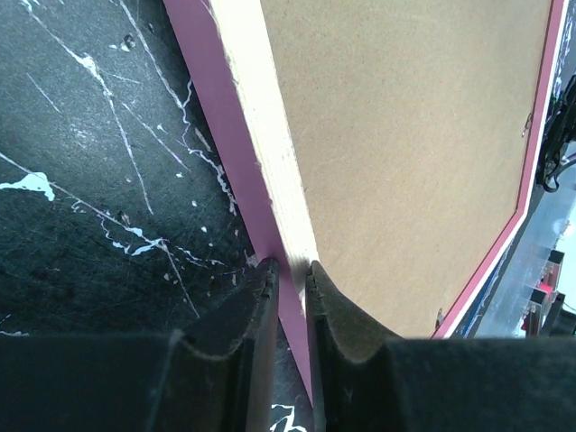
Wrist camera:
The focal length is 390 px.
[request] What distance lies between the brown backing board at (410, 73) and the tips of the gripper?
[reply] 0.109 metres
